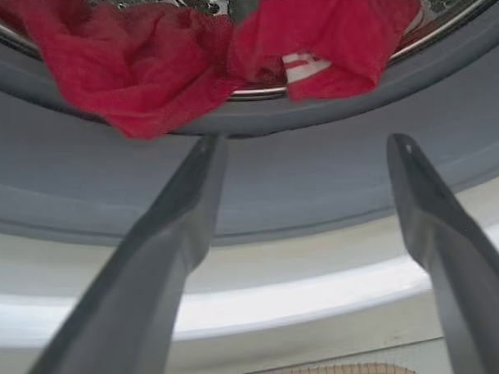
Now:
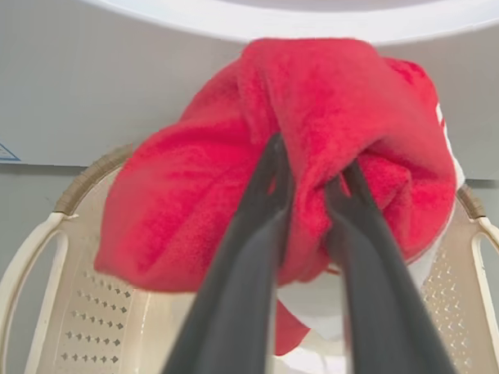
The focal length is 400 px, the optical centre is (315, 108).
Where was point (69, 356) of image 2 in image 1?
out of view
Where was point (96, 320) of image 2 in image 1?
out of view
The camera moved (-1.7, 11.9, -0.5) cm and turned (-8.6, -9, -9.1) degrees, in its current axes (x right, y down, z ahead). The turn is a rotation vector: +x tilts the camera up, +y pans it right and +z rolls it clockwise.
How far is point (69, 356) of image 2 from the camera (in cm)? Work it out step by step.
Same point in image 1: out of view, so can't triangulate
Estimated depth ≈ 23.2 cm
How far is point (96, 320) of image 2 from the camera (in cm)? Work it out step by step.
Same point in image 1: out of view, so can't triangulate
Estimated depth ≈ 26.9 cm
